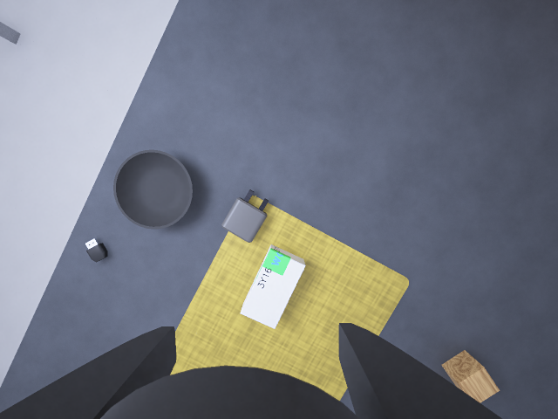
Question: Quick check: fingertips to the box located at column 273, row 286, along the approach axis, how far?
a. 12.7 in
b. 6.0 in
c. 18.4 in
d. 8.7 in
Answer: d. 8.7 in

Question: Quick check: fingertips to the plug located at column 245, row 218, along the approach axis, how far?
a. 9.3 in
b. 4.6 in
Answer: a. 9.3 in

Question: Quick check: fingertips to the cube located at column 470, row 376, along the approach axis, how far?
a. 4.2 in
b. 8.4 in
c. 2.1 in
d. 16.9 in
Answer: b. 8.4 in

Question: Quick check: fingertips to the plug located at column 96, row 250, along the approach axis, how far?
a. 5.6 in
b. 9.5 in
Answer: b. 9.5 in

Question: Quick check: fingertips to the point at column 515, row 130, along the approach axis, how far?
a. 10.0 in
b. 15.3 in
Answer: a. 10.0 in

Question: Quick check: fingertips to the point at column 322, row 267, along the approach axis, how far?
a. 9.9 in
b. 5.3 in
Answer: a. 9.9 in

